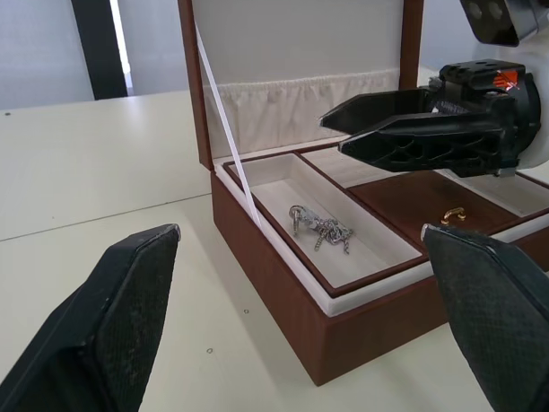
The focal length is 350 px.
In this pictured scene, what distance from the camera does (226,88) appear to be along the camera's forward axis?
0.941 feet

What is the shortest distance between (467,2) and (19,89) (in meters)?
0.789

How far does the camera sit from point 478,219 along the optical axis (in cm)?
21.9

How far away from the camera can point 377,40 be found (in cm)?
34.1

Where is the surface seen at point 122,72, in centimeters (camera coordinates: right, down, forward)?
(-32.4, -28.5, 74.3)

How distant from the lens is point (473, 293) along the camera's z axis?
0.078 metres

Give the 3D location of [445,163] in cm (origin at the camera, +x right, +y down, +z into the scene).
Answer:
(8.3, -2.1, 17.2)

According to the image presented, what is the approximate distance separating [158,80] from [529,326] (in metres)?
0.856

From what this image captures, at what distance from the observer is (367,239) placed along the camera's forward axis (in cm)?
22.4

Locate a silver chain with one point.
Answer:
[323,229]

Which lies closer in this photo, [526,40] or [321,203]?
[526,40]

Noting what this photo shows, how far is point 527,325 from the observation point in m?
0.062

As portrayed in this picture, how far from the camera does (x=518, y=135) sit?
17.5 centimetres

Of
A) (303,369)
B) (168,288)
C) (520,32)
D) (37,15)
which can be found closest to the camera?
(168,288)

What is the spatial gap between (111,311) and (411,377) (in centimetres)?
18.5

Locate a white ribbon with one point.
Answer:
(222, 112)

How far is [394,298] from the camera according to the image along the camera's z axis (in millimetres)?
174

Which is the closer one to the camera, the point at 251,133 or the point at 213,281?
the point at 213,281

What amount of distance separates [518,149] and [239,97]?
0.201 m

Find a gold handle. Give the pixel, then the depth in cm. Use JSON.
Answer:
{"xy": [452, 214], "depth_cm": 22.1}
